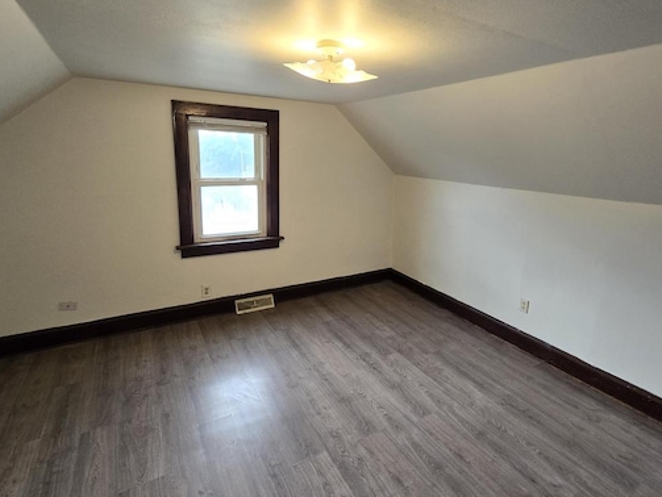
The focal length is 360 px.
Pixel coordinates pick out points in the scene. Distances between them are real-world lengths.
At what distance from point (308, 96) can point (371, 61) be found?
4.39 feet

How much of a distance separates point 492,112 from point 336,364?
205 cm

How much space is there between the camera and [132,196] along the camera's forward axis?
2.89 metres

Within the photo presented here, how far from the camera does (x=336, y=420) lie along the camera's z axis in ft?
7.17

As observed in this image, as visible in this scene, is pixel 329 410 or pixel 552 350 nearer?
pixel 329 410

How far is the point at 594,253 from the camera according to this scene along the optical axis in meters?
2.43

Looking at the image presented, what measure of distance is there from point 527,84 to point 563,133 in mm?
397

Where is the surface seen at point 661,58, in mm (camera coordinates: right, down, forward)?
(1280, -738, 1317)

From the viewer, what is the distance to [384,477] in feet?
5.96

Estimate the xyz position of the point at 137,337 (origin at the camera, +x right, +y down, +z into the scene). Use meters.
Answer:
(-1.59, 0.72, 3.05)

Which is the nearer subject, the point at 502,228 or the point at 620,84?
the point at 620,84

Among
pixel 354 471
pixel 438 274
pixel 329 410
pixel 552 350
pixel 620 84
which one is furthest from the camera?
pixel 438 274

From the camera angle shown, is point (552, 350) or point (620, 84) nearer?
point (620, 84)

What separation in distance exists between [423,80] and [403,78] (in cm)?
13

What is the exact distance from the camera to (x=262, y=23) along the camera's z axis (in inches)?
54.6

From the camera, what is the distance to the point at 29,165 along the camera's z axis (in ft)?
8.30

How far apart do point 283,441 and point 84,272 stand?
6.69 ft

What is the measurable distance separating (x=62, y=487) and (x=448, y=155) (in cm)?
320

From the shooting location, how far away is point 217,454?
195 centimetres

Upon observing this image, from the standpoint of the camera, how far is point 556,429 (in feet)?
7.00

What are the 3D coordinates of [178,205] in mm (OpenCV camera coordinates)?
(-1282, -371, 3052)

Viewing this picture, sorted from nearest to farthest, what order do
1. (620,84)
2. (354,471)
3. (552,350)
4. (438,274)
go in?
(620,84), (354,471), (552,350), (438,274)

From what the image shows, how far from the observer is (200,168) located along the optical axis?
3123 millimetres
